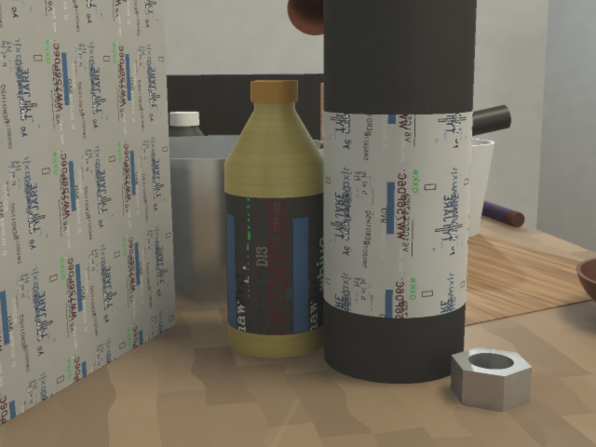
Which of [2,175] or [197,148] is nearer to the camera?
[2,175]

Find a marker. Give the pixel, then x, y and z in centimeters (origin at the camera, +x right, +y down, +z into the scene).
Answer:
(503, 214), at (23.7, -1.0, 90.5)

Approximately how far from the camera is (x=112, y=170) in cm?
48.0

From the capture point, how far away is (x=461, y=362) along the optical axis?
43.4cm

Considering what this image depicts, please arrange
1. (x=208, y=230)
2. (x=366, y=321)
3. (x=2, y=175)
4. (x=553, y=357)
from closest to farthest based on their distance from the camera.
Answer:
(x=2, y=175)
(x=366, y=321)
(x=553, y=357)
(x=208, y=230)

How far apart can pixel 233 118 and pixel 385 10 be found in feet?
3.082

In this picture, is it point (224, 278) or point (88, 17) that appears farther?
point (224, 278)

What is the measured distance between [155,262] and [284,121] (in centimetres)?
13.5

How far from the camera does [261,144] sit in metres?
0.479

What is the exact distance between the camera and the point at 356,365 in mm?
461

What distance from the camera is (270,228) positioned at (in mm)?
480

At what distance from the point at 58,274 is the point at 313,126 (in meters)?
0.966

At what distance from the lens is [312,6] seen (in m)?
1.372

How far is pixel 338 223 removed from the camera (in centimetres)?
45.5

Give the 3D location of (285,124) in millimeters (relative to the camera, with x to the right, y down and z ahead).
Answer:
(-8, -61, 484)

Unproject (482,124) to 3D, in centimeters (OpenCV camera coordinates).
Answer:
(16.5, -8.8, 69.8)

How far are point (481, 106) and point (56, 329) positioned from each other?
11.035 feet

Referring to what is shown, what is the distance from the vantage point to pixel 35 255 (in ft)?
1.384
